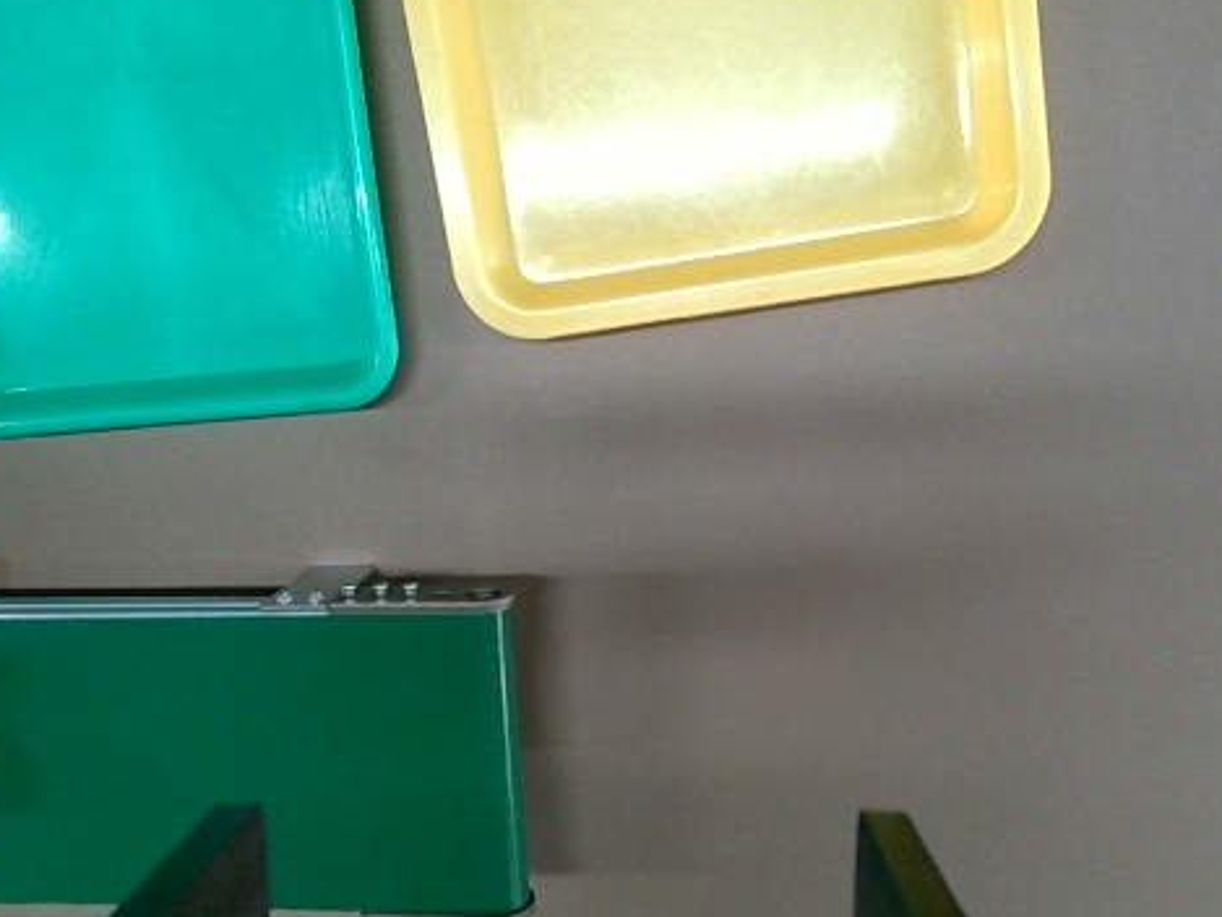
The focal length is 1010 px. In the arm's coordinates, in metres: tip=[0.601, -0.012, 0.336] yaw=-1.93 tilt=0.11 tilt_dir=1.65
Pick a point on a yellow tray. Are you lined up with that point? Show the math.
Yellow tray: at (730, 71)
Going straight down, the gripper lands at: (675, 478)
Error right in the image ≈ 0.026 m
Error up in the image ≈ 0.189 m
Image right, in the arm's axes = (cos(yaw), sin(yaw)) = (cos(-1.93), sin(-1.93)) = (-0.352, -0.936)
Image up, in the arm's axes = (-sin(yaw), cos(yaw)) = (0.936, -0.352)
Move = error right * image right + error up * image up = 0.026 * (-0.352, -0.936) + 0.189 * (0.936, -0.352) = (0.168, -0.091) m
Goal = tip + move = (0.601, -0.012) + (0.168, -0.091) = (0.769, -0.103) m
Distance to move = sqrt(0.168^2 + (-0.091)^2) = 0.191 m
Lined up (within 0.02 m)? 0.191 >= 0.02, so no
